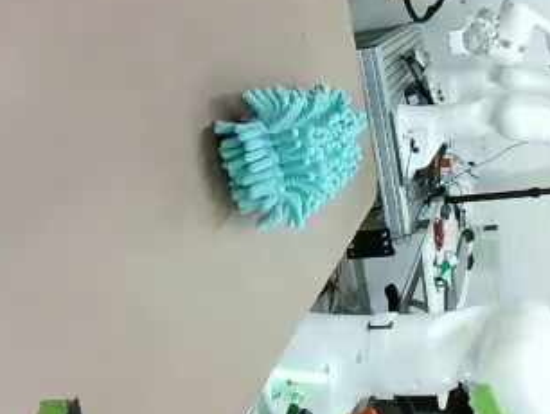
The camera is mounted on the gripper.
distance from camera to the spot at column 342, row 121? Tell me briefly.
Answer:
60.3 cm.
What is the depth value of the spot at column 184, row 123? Tell me briefly.
Answer:
Maybe 44.6 cm.
How far is the spot at column 399, row 121 from me, looking through this camera? Answer in a sentence.
Answer:
It's roughly 190.5 cm from the lens.
Camera-to-spot at column 263, row 103 range? Answer in a sentence.
Answer:
That's 49.3 cm.
Find out if the spot at column 112, row 285 is farther than 22 cm from the camera
Yes or no?
Answer:
Yes
does the spot at column 180, row 36 exceed 100 cm in distance from the camera
Yes or no?
Answer:
No
